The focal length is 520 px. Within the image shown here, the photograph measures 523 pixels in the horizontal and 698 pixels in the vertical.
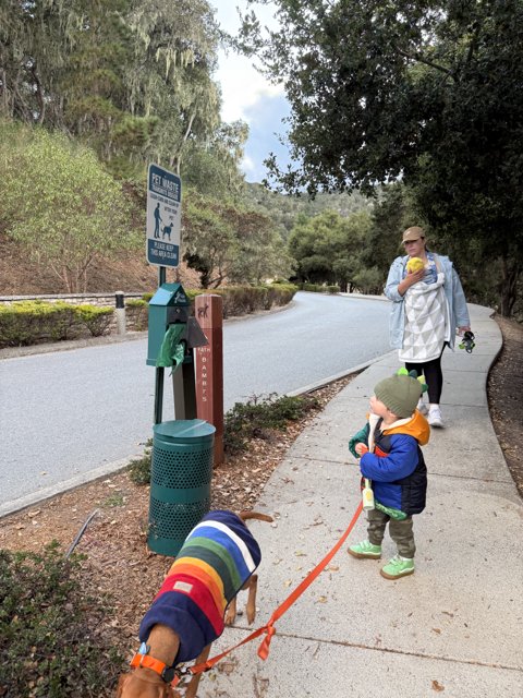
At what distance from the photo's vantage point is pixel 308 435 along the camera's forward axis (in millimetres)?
5164

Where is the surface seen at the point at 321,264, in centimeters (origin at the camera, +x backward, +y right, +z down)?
(-6003, 696, -972)

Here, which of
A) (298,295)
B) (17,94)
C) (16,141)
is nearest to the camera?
(16,141)

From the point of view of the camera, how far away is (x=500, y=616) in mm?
2480

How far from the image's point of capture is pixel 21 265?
63.9 feet

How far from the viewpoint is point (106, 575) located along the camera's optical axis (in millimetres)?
2752

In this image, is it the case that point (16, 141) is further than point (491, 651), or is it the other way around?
point (16, 141)

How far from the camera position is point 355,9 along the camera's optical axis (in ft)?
17.1

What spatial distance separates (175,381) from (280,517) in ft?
3.73

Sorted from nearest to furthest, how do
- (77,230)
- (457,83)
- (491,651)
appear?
1. (491,651)
2. (457,83)
3. (77,230)

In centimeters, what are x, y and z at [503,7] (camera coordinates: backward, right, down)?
(-429, 199, -281)

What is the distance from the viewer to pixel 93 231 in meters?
15.3

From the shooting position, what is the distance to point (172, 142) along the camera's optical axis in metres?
25.1

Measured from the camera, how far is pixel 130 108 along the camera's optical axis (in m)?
25.3

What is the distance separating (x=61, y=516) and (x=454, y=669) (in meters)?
2.49

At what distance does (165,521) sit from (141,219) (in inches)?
688

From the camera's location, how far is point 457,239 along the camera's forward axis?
13102mm

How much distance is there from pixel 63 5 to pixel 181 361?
26.0 m

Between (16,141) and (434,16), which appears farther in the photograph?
(16,141)

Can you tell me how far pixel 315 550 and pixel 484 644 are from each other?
1.01 m

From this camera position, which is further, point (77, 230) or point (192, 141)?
point (192, 141)

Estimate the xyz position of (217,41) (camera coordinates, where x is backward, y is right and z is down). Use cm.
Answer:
(-2592, -219, -1525)

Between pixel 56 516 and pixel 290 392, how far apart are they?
4.25 m
